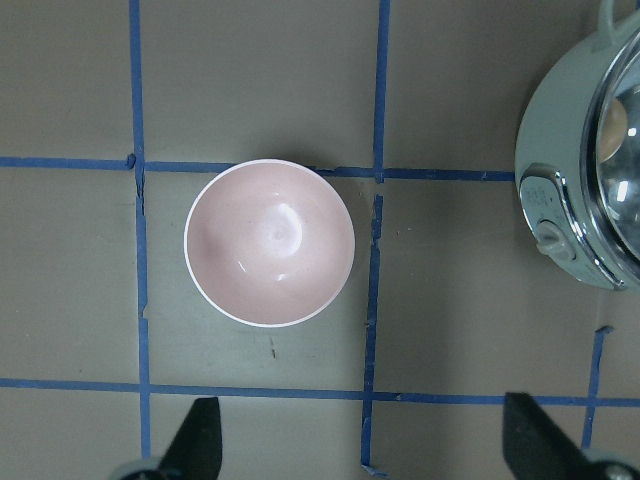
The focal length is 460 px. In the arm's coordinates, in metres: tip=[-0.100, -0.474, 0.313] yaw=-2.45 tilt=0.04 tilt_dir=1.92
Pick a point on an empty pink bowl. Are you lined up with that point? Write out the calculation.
Empty pink bowl: pixel (269, 244)
Spot straight below the gripper: (340, 263)
Offset right in the image ≈ -0.071 m
Offset up in the image ≈ 0.010 m
Image right, in the arm's axes = (cos(yaw), sin(yaw)) = (cos(-2.45), sin(-2.45)) = (-0.770, -0.638)
Image up, in the arm's axes = (-sin(yaw), cos(yaw)) = (0.638, -0.770)
Move = offset right × image right + offset up × image up = -0.071 × (-0.770, -0.638) + 0.010 × (0.638, -0.770) = (0.061, 0.038) m
Goal = tip + move = (-0.100, -0.474) + (0.061, 0.038) = (-0.039, -0.436) m
Length of the move = √(0.061² + 0.038²) = 0.072 m
Lined up (within 0.02 m)? 0.072 ≥ 0.02, so no
